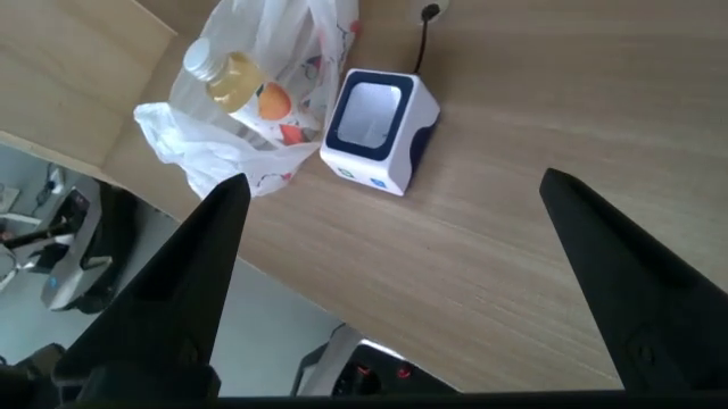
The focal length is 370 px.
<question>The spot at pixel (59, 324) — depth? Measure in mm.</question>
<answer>The depth is 1910 mm.</answer>
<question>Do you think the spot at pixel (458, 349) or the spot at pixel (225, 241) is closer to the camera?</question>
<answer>Pretty sure it's the spot at pixel (225, 241).</answer>
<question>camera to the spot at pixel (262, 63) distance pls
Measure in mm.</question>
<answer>574 mm from the camera.</answer>
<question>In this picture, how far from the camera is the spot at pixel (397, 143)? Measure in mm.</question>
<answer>About 377 mm.</answer>
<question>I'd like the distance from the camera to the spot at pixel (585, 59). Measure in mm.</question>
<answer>392 mm, roughly.</answer>
